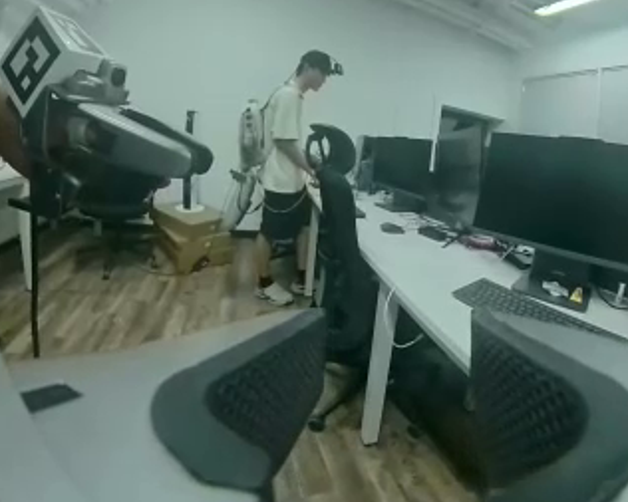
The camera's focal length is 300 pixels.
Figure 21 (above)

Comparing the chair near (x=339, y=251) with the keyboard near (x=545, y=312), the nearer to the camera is the keyboard.
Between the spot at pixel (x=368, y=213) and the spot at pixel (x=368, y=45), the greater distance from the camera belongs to the spot at pixel (x=368, y=45).
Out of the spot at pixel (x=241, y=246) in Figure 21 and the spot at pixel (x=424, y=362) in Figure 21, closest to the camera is the spot at pixel (x=424, y=362) in Figure 21.
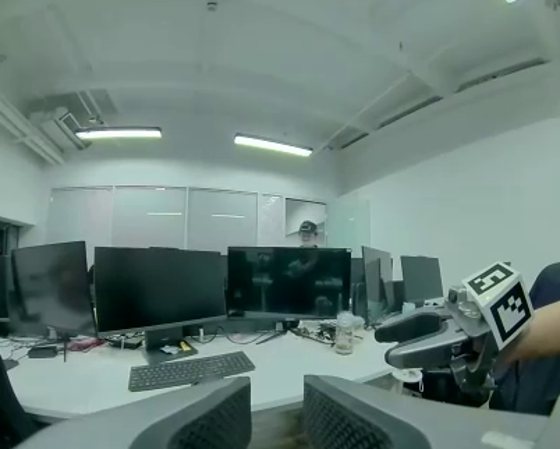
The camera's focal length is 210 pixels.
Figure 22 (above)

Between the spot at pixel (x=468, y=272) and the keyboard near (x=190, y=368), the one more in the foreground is the keyboard near (x=190, y=368).
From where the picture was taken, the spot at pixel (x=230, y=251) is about 1.0 metres away.
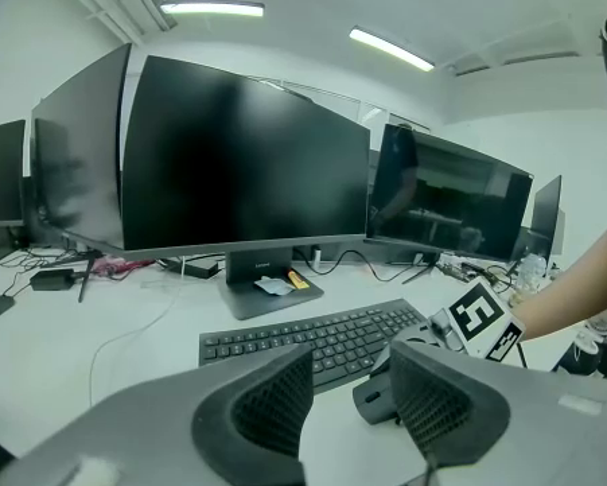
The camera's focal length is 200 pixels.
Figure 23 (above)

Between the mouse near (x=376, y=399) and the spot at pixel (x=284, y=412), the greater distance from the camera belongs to the mouse near (x=376, y=399).
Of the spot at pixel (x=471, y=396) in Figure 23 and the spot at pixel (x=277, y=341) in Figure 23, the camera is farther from the spot at pixel (x=277, y=341) in Figure 23.
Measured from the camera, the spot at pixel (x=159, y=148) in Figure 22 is 3.3 metres away.
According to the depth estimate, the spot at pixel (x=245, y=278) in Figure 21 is 2.4 metres from the camera.
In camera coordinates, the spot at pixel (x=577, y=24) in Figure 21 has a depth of 2.0 metres.
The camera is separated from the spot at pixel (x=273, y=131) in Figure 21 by 1.5 metres.
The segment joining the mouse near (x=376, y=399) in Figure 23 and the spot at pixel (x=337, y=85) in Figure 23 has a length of 3.4 metres.
